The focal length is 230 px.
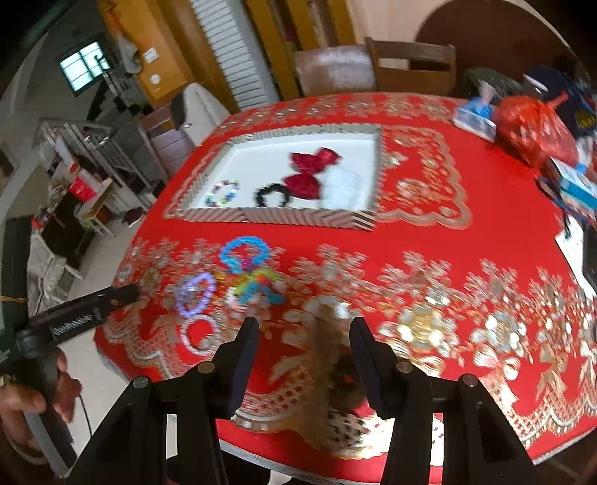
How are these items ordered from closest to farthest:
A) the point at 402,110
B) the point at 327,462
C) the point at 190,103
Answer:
the point at 327,462, the point at 402,110, the point at 190,103

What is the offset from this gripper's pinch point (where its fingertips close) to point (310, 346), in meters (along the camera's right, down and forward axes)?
(0.009, 0.047, 0.097)

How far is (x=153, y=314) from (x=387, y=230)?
0.360m

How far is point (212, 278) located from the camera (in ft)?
0.959

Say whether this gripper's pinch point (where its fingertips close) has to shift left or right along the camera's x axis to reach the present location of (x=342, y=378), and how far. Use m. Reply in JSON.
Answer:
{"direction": "right", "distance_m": 0.038}

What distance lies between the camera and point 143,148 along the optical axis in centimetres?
184.7

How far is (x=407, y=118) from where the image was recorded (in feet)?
1.343

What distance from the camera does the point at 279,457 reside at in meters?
0.170

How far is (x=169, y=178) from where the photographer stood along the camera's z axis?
104.9cm

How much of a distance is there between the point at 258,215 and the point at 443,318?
266mm

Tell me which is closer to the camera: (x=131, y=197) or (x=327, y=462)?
(x=327, y=462)

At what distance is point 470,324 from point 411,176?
0.237 m

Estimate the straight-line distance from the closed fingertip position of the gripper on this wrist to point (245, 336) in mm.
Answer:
38

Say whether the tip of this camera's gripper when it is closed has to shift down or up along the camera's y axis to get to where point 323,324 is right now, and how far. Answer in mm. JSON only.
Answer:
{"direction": "down", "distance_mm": 25}

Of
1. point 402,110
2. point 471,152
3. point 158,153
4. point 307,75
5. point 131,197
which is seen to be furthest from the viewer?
point 131,197

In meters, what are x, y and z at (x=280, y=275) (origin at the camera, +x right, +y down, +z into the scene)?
(-0.025, 0.013, 0.278)

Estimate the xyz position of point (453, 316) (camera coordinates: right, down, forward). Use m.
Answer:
(0.160, 0.054, 0.200)

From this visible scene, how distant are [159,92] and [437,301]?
155.8 centimetres

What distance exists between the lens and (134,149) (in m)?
1.849

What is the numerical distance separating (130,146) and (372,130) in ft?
9.645

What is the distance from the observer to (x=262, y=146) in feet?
1.488

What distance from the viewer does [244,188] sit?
0.387 m

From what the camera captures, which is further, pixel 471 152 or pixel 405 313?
pixel 471 152

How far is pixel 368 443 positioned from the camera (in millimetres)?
161

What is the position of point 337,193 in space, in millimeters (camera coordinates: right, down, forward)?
(45, -89, 273)

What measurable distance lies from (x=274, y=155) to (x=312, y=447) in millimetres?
473
